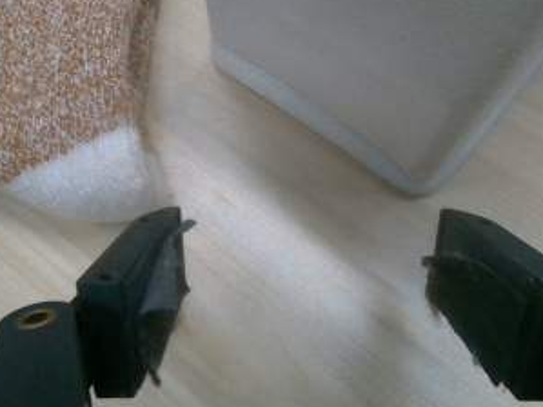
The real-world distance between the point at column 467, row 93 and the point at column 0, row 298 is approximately 14.8 centimetres.
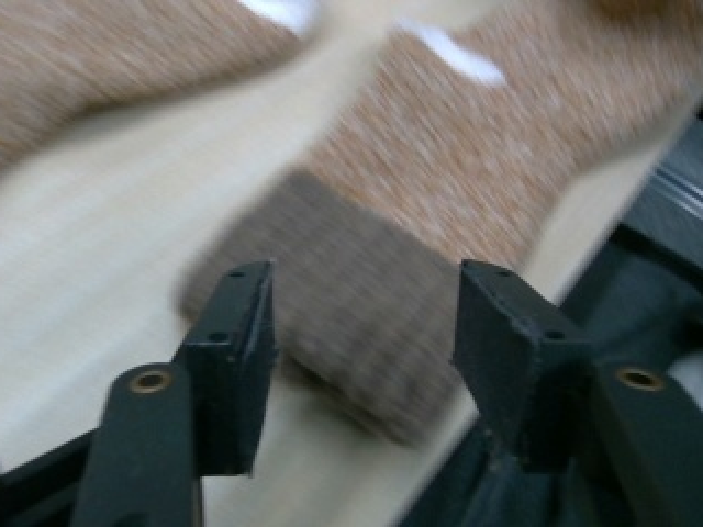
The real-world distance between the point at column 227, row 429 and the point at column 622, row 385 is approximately 5.7 centimetres.
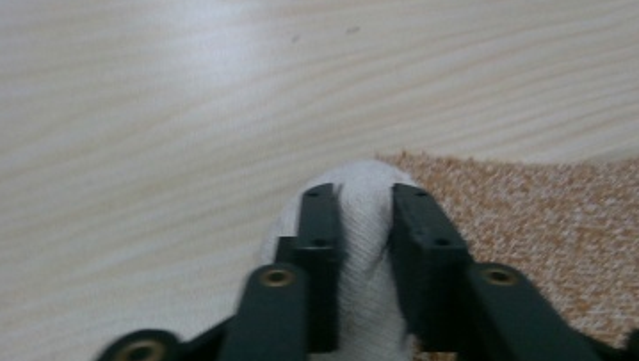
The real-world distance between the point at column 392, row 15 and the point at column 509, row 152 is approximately 10.7 centimetres.
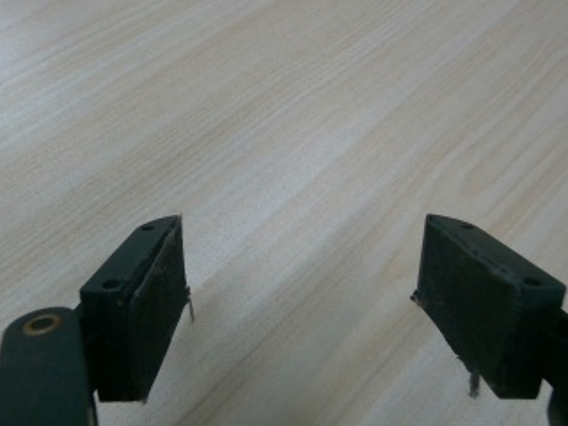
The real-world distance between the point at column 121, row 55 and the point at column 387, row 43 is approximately 12.1 centimetres.
